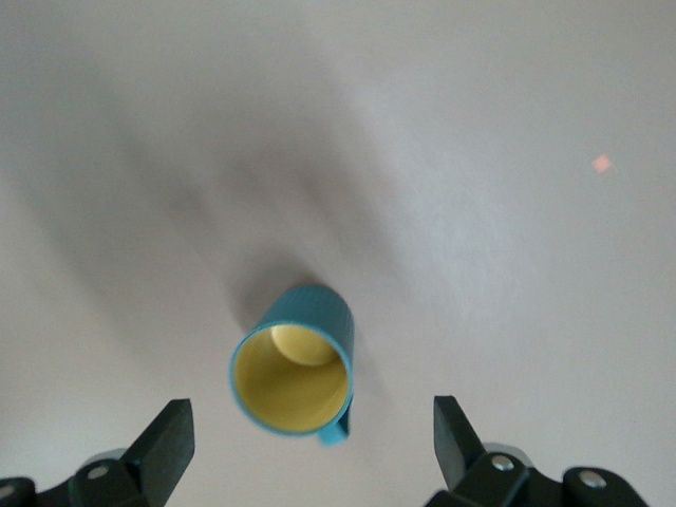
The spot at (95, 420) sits 380 millimetres from the camera.
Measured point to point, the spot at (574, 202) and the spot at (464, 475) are 262 millimetres apart.
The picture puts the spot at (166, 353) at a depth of 360 millimetres.
